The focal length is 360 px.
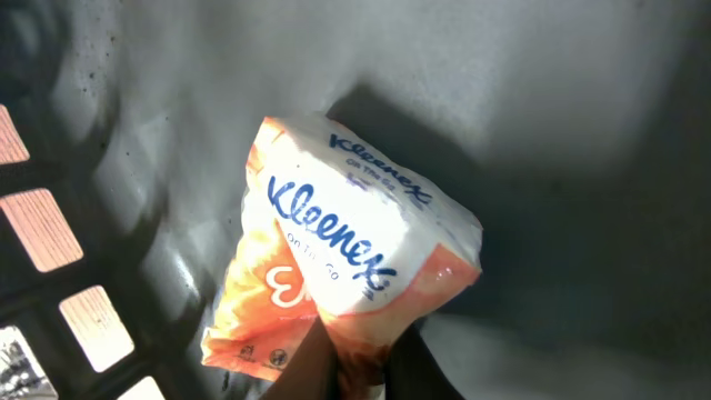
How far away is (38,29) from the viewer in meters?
0.12

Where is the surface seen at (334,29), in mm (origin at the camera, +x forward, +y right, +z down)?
(94, -6, -45)

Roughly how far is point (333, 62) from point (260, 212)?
4.4 cm

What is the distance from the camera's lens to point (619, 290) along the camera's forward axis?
8.5 cm

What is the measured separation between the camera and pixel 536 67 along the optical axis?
0.261ft

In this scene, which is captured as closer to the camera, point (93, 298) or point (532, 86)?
point (532, 86)

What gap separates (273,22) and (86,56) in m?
0.08

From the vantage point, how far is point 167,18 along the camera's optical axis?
4.35 inches

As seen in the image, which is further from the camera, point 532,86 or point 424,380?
point 532,86

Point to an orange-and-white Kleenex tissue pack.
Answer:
(346, 267)

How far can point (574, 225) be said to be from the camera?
8.5 centimetres

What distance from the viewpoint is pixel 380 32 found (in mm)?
90

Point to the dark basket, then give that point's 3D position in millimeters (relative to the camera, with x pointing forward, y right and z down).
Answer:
[578,133], at (80, 49, -15)

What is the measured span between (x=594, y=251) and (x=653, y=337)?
0.03 metres

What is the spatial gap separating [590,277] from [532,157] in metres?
0.03

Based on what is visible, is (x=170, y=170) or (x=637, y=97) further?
(x=170, y=170)

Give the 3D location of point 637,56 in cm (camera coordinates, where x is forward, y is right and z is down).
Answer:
(7.3, 5.7, -3.0)

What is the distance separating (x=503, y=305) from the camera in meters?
0.10

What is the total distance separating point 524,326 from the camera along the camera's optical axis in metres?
0.10
